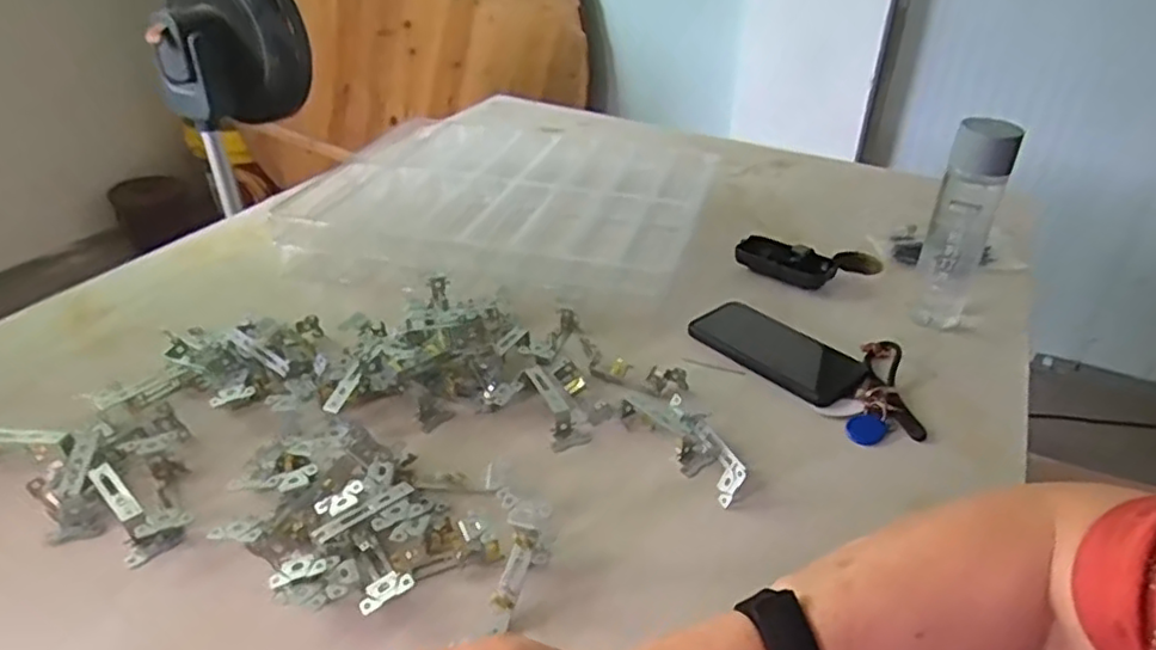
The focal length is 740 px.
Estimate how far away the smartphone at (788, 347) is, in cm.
71.4
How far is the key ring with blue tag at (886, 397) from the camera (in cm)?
66.2
